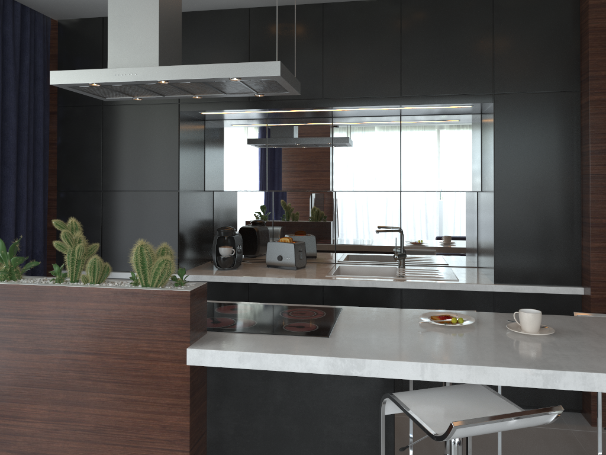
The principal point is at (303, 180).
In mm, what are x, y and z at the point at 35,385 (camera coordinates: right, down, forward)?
(-1047, 803, 2048)

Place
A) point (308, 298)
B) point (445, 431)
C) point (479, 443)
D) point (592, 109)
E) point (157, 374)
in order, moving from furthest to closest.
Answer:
point (308, 298), point (592, 109), point (479, 443), point (157, 374), point (445, 431)

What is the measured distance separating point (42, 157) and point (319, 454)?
2.76 metres

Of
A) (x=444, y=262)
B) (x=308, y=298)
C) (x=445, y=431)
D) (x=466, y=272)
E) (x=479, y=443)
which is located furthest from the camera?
(x=444, y=262)

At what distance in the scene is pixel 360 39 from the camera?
132 inches

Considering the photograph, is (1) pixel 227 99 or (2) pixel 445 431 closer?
(2) pixel 445 431

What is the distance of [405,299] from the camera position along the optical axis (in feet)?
10.8

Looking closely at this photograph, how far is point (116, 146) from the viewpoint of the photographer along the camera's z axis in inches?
144

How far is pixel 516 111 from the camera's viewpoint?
10.4 feet

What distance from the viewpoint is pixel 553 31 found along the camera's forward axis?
3.15 meters

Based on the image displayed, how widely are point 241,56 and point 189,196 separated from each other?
3.46ft

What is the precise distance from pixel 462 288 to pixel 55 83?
2.49 metres

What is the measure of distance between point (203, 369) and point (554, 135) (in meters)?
2.41

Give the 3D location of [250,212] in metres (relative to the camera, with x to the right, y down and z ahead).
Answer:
(-0.42, 0.26, 4.17)

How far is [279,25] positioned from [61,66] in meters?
1.61

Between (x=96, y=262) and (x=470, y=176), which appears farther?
(x=470, y=176)

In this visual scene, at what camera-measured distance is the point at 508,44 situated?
3195 millimetres

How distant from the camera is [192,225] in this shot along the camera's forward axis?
379cm

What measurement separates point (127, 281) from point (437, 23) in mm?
2379

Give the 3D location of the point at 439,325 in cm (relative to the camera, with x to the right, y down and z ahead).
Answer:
(58, 62, 223)

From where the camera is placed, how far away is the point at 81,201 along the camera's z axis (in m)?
3.70

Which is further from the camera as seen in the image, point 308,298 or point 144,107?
point 144,107

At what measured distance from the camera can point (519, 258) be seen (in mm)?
3167
